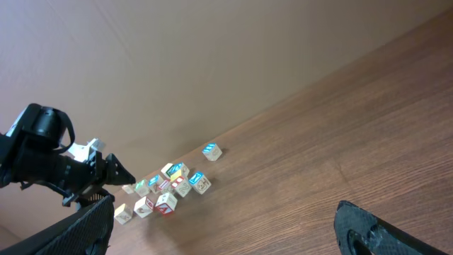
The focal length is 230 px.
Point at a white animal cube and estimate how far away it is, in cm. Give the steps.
Location: (199, 180)
Edge pixels: (193, 176), (206, 189)
Span in the image = sqrt((206 - 193)**2 + (189 - 176)**2) = 18 px
Physical span ~ 3.7 cm
Depth = focal length * physical span / span in the image = 230 * 3.7 / 18 = 47.3 cm
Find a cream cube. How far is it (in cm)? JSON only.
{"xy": [123, 212], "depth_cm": 54.1}
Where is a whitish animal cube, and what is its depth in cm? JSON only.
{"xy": [211, 151], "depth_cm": 54.5}
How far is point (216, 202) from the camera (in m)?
0.416
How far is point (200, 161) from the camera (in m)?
0.590
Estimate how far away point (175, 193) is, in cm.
51.9
